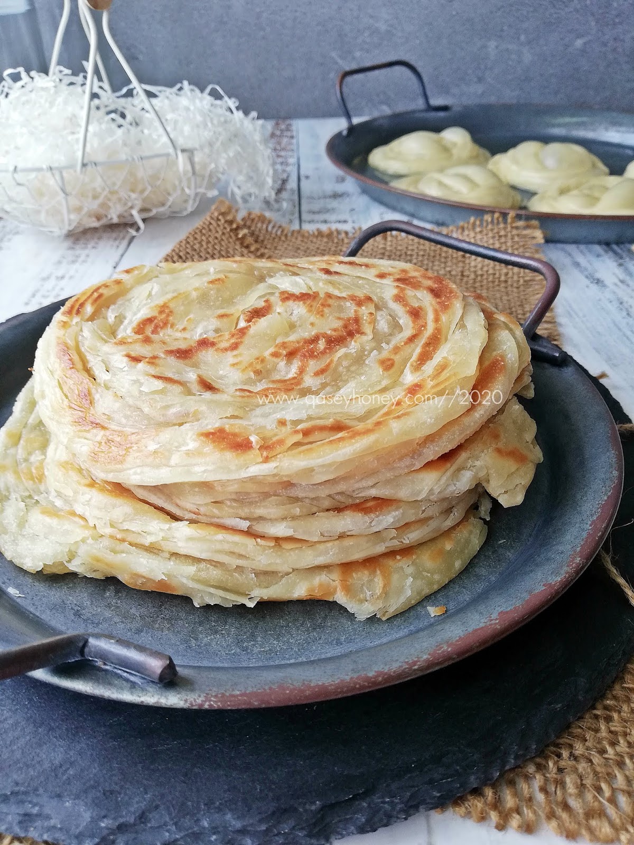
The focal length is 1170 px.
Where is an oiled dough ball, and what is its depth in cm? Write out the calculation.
Location: (463, 186)
Endpoints: (392, 182), (518, 193)
Apparent size = √((518 - 392)² + (193 - 182)²) = 126 px
True size ≈ 8.1 cm
Distance from the camera = focal length × true size / apparent size = 1170 × 8.1 / 126 = 75.2 cm
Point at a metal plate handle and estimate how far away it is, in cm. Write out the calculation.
Location: (492, 255)
Endpoints: (375, 223), (566, 355)
Apparent size = √((566 - 375)² + (355 - 223)²) = 232 px
True size ≈ 10.0 cm
Distance from the camera = focal length × true size / apparent size = 1170 × 10.0 / 232 = 50.4 cm
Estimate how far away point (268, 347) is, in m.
0.450
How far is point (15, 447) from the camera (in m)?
0.464
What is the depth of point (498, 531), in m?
0.450
